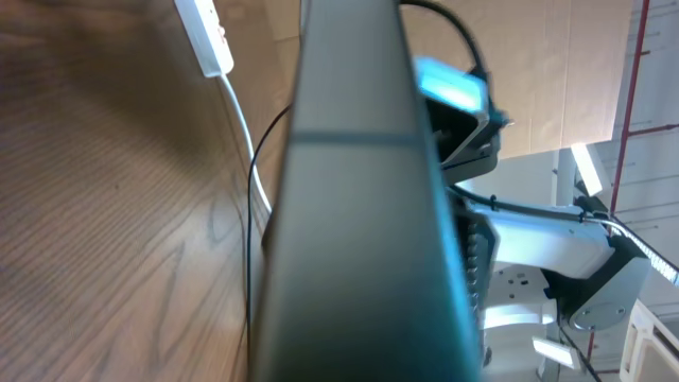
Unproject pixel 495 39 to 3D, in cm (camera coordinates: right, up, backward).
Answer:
(35.3, 34.8, -78.5)

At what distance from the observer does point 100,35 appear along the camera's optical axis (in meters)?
0.27

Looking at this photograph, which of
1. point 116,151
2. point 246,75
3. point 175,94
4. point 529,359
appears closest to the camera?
point 116,151

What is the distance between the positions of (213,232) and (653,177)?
4396 millimetres

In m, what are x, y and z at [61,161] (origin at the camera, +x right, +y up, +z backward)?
(-0.176, 0.019, -0.213)

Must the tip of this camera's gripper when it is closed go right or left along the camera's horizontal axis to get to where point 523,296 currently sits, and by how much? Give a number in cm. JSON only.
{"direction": "right", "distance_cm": 19.7}

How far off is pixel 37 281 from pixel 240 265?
10.07 inches

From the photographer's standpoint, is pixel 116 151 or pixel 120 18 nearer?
pixel 116 151

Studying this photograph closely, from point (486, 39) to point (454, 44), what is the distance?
0.234 ft

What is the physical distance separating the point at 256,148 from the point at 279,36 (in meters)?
0.39

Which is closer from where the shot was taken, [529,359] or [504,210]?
[504,210]

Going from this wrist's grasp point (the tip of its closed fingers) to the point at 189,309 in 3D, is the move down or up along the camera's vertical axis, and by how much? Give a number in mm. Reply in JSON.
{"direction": "down", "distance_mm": 75}

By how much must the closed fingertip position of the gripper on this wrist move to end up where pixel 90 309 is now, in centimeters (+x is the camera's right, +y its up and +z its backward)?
(-15.8, -4.1, -12.0)

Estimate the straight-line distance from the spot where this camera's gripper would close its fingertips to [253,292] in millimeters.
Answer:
392

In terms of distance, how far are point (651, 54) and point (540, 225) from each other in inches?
143.49

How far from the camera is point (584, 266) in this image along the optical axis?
333 millimetres

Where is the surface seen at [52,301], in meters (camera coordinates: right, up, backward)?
(-0.164, -0.062, -0.192)

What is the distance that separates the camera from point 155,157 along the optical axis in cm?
30.6

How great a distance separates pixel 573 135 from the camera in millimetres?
887

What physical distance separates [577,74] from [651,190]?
3686 mm

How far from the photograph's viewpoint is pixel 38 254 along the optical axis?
190 millimetres

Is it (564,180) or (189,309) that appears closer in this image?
(189,309)

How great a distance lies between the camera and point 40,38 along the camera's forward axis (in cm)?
21.5

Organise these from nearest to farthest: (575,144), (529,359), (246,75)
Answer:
(246,75) → (575,144) → (529,359)

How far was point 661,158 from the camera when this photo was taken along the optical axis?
327.4 cm

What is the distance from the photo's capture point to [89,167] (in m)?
0.23

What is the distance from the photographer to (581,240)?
1.051ft
